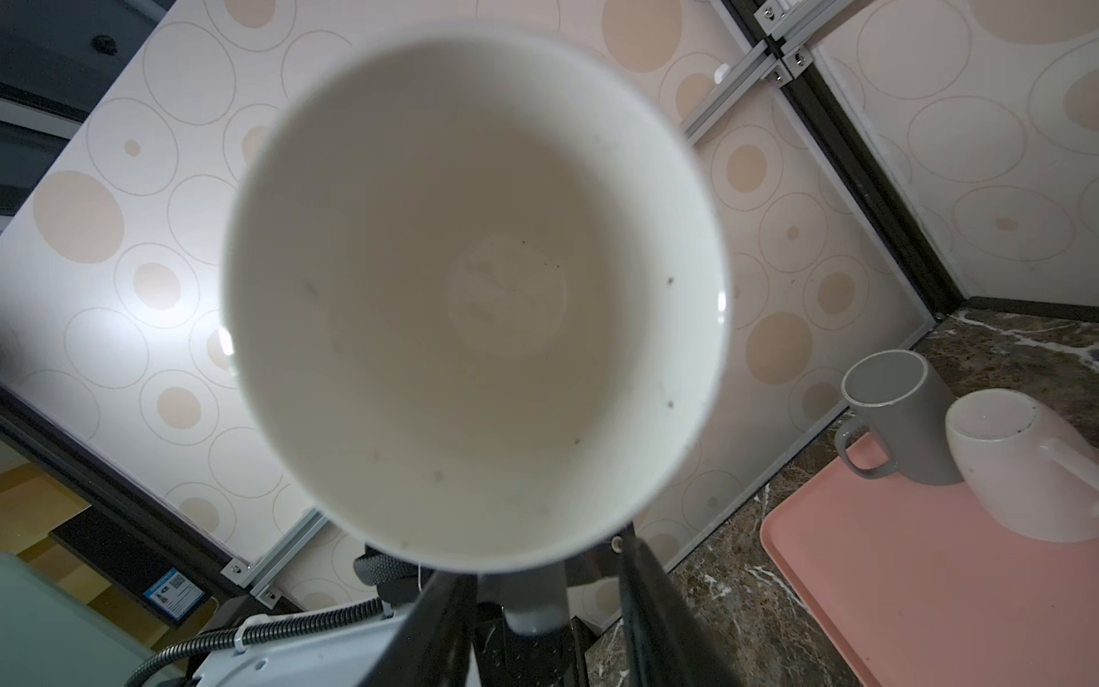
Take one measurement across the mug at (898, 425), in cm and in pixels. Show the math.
Actual span ≈ 12.6 cm
Edge pixels: (898, 350), (898, 470)
Span in the image = 470 − 350 = 120 px
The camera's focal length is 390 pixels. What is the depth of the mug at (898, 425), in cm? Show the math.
Distance from the camera = focal length × actual span / span in the image = 390 × 12.6 / 120 = 41.0 cm
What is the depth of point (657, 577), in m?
0.079
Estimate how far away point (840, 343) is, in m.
0.588
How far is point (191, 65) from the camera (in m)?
0.460
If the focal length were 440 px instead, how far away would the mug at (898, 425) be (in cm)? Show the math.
Distance from the camera = focal length × actual span / span in the image = 440 × 12.6 / 120 = 46.2 cm
